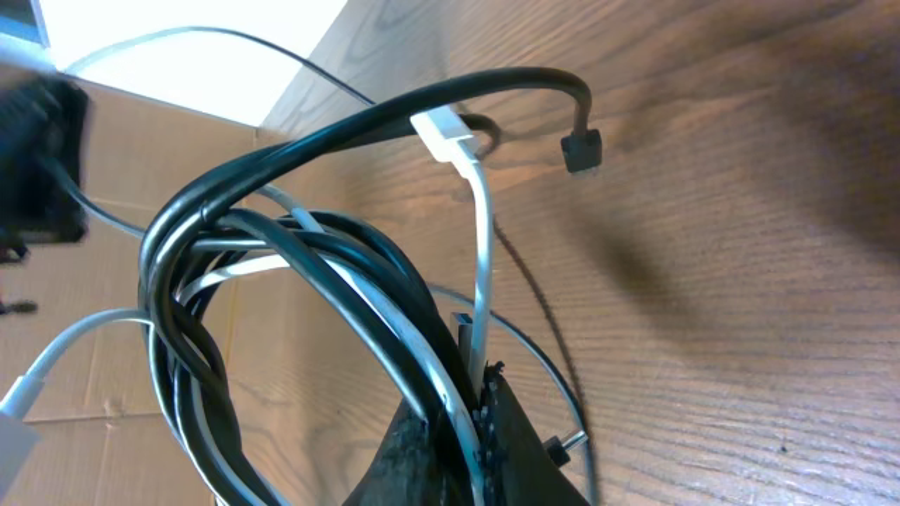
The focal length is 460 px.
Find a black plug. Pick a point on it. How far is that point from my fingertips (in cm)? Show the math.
Where the fingertips would meet: at (444, 418), depth ≈ 9.5 cm
Black plug: at (582, 146), depth ≈ 23.7 cm
Forward = object depth - fingertip depth = 23.7 - 9.5 = 14.2 cm
Right of the fingertips ≈ 7.2 cm
Down from the fingertips ≈ -8.9 cm
Distance = √(forward² + right² + down²) = √(14.2² + 7.2² + (-8.9)²) = 18.2 cm
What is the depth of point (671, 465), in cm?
18.2
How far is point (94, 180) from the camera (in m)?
0.817
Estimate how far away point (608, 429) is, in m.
0.207
